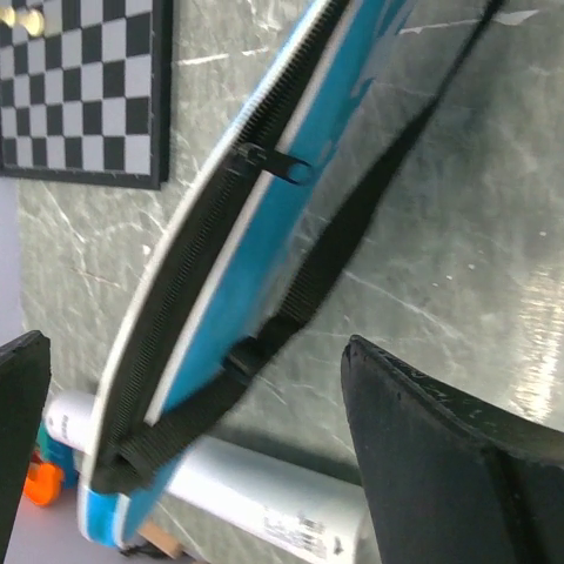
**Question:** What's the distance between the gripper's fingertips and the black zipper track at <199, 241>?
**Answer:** About 0.053 metres

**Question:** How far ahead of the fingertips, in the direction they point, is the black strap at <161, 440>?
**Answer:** About 0.006 metres

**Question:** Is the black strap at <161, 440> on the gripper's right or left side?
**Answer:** Left

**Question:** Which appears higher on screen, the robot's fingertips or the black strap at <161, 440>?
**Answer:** The robot's fingertips

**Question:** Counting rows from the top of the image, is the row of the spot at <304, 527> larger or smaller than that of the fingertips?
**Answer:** Larger

